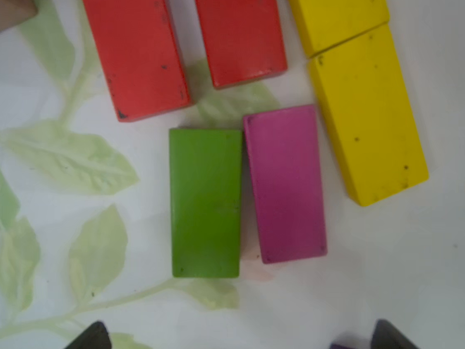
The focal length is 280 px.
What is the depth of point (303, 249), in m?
0.118
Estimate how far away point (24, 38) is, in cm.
11.8
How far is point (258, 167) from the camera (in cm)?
11.2
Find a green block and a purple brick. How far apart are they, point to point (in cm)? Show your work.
Green block: at (203, 151), depth ≈ 11.1 cm
Purple brick: at (281, 133), depth ≈ 10.9 cm
Offset in the image plane ≈ 3.1 cm
Depth offset = 11.1 - 10.9 = 0.2 cm
Total distance = √(offset in the image plane² + depth offset²) = √(3.1² + 0.2²) = 3.1 cm
